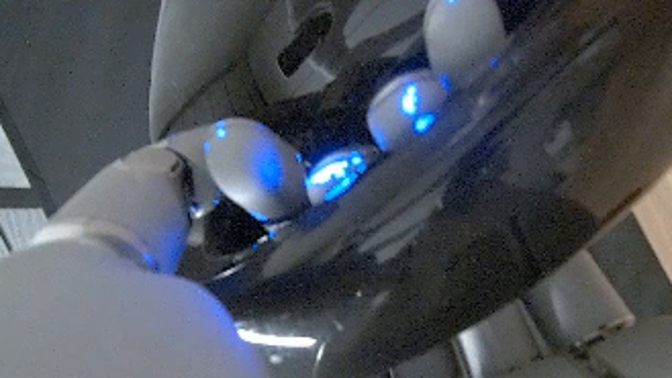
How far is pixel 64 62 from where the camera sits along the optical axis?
918 millimetres

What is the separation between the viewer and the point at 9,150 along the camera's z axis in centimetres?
155.0

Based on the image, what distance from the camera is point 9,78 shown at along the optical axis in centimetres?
97.2

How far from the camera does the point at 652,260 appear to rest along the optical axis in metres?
0.55

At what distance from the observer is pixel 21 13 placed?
964 mm

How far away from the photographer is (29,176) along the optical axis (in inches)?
37.17

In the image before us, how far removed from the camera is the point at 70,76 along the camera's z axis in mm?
910

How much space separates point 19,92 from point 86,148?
0.19 metres

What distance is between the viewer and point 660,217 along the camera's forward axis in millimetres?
488

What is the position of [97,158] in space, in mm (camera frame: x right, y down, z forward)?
(-429, -43, 881)

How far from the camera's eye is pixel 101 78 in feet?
2.90

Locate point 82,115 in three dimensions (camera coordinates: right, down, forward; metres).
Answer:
(-0.455, -0.113, 0.896)

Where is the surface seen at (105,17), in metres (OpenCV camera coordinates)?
(-0.396, -0.264, 0.883)
